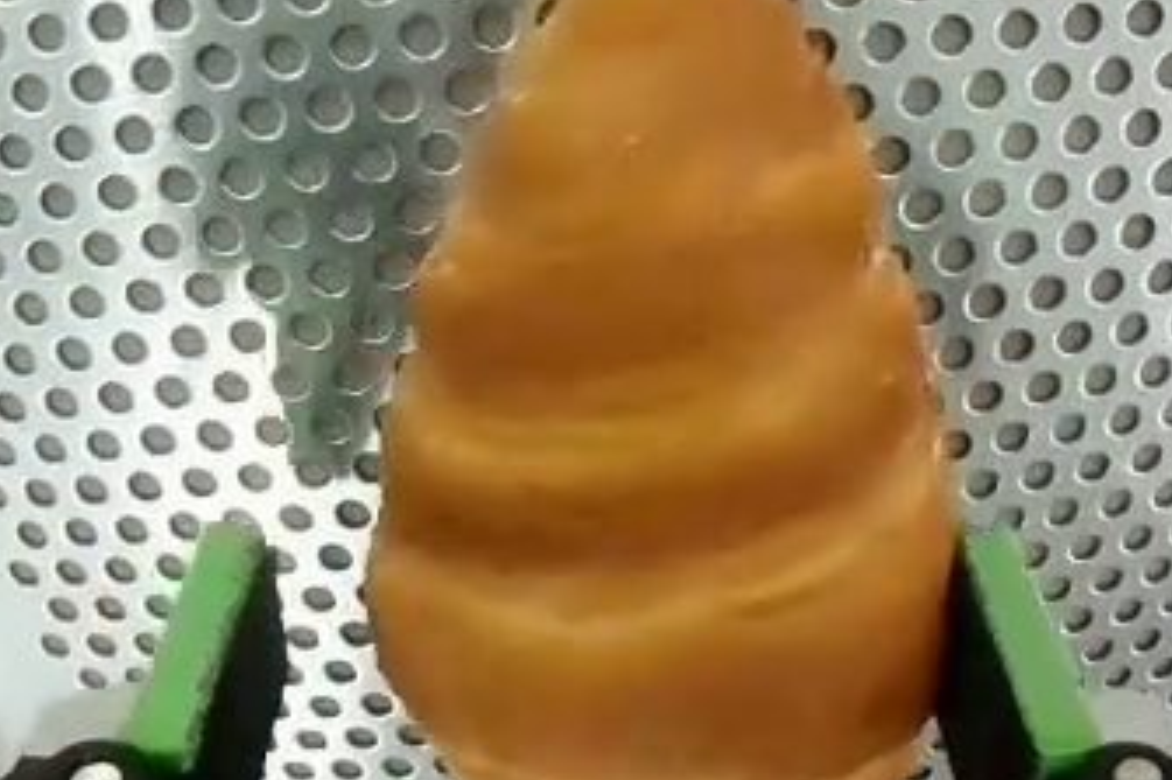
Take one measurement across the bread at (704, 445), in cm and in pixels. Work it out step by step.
Actual size ≈ 5.9 cm
Endpoints: (392, 404), (947, 478)
Apparent size = √((947 − 392)² + (478 − 404)²) = 560 px
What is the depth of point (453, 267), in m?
0.127
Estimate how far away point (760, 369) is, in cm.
11.8
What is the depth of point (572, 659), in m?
0.122
